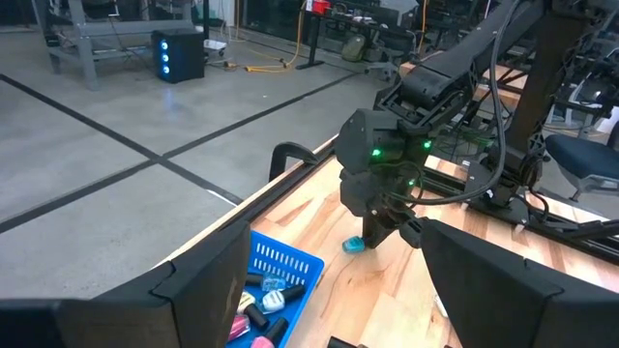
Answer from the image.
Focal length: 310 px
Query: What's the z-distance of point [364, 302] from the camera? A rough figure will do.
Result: 0.4 m
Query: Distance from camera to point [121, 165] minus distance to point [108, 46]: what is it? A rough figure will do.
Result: -1.1 m
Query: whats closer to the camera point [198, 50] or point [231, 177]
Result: point [231, 177]
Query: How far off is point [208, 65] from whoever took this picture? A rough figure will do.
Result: 4.3 m
